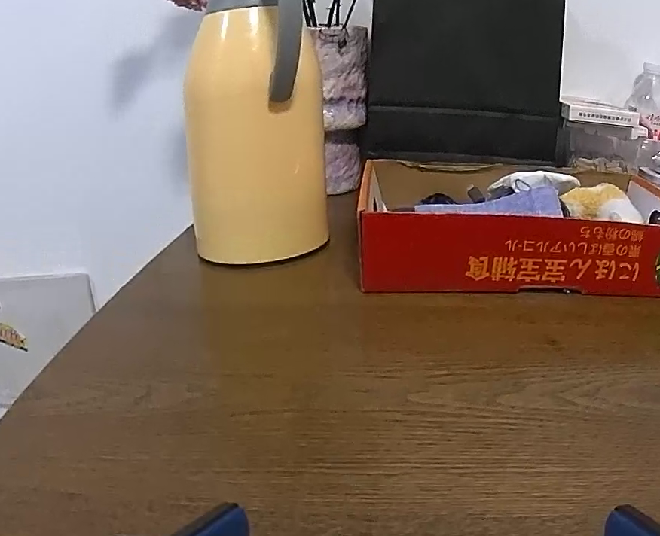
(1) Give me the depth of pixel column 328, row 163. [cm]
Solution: Measured from the camera, pixel column 328, row 163 is 76.2cm away.
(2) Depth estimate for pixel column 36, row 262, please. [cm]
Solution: The distance between the lens and pixel column 36, row 262 is 102.9cm.
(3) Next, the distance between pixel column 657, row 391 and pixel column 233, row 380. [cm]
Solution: In the real scene, pixel column 657, row 391 and pixel column 233, row 380 are separated by 27.4cm, point to point.
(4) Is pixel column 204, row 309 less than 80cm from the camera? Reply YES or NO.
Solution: YES
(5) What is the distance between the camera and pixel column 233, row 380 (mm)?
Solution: The distance between the lens and pixel column 233, row 380 is 352mm.
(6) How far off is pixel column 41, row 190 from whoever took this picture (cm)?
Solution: Measured from the camera, pixel column 41, row 190 is 96.9cm away.
